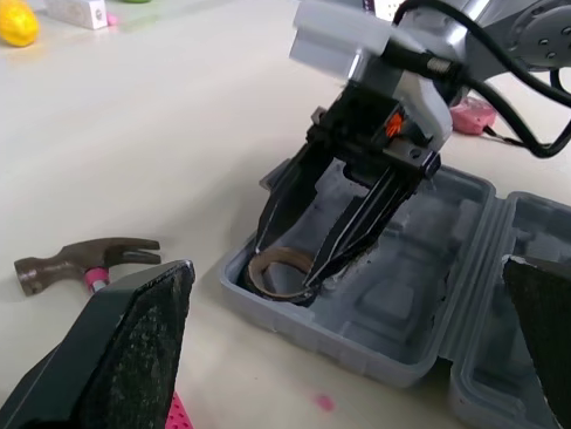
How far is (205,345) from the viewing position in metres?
0.236

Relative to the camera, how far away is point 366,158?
23.0 centimetres

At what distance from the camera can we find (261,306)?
23.6cm

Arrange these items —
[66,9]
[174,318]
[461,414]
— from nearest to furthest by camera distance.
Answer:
[174,318], [461,414], [66,9]

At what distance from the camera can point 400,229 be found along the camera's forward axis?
30.1cm

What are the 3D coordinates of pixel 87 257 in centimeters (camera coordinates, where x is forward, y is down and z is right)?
(26.8, 2.5, -11.3)

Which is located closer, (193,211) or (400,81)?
(400,81)

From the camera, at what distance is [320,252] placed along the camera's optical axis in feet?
0.781

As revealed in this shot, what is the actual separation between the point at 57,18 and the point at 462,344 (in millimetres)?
684

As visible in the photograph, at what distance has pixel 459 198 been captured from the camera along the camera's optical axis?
1.111 feet

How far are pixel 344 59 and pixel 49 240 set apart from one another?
217 millimetres

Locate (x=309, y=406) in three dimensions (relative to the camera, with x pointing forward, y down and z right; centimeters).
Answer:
(21.1, 8.8, 1.1)

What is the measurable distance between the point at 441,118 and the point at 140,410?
7.78 inches

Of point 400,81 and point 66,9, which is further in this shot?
point 66,9

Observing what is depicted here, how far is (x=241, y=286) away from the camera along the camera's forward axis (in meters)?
0.254

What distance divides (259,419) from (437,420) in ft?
0.266

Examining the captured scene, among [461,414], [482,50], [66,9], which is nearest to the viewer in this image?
[461,414]

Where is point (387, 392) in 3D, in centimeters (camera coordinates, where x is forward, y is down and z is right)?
(21.6, 8.5, 4.9)

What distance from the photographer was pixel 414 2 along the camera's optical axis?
248 millimetres

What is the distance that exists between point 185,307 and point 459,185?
289 mm

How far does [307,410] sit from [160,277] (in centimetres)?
15.0

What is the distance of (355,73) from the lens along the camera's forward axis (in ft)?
0.623
